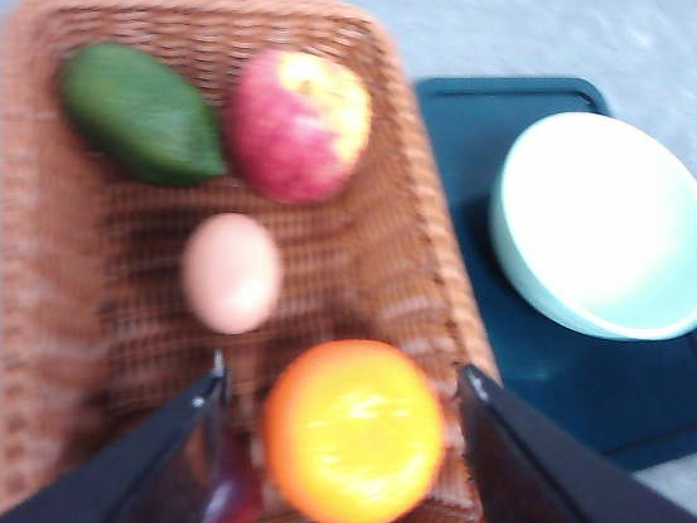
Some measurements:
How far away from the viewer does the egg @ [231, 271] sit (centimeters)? 26.0 cm.
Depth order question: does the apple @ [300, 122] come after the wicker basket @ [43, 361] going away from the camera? Yes.
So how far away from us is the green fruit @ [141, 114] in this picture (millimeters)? 263 mm.
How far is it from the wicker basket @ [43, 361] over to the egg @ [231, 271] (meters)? 0.081 m.
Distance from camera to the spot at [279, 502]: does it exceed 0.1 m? Yes.
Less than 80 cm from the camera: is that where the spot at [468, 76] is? Yes.
